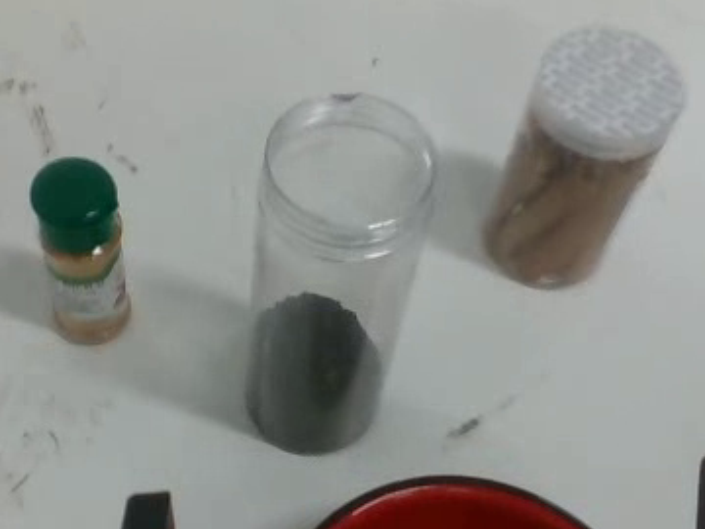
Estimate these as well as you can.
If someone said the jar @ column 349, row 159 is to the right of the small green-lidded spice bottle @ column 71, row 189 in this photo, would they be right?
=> yes
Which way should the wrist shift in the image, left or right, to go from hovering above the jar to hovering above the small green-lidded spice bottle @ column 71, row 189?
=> left
